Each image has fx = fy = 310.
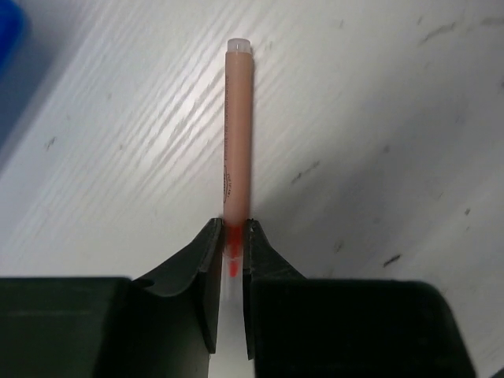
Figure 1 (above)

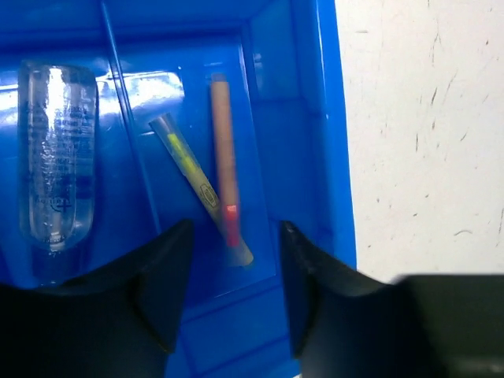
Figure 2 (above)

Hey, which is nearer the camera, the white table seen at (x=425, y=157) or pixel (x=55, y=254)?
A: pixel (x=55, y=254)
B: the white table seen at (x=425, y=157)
A
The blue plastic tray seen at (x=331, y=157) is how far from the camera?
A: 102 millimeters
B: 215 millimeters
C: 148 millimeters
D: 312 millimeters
C
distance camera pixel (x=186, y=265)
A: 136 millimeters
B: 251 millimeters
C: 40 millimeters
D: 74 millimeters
A
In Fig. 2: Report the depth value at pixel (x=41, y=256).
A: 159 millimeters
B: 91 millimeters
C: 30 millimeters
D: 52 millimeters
A
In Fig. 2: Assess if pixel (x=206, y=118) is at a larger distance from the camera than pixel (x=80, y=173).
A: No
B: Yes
B
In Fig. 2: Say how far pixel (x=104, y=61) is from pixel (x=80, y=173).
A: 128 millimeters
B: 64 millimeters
B
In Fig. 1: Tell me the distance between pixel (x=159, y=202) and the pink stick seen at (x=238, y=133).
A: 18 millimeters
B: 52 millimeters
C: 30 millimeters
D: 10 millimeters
B
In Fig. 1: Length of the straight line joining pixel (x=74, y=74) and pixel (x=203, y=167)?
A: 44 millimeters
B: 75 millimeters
B
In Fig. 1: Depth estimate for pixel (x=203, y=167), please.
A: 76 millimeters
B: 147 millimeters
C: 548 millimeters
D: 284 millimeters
B
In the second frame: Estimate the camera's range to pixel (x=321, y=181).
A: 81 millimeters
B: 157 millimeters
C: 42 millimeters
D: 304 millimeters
B
